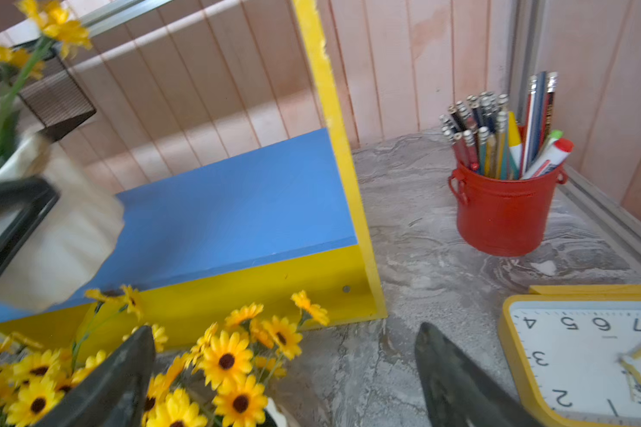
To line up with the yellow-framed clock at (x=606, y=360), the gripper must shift right.
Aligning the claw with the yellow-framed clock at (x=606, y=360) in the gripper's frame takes 26.2 cm to the right and 14.4 cm down.
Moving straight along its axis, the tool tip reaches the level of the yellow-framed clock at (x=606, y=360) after 8.9 cm.
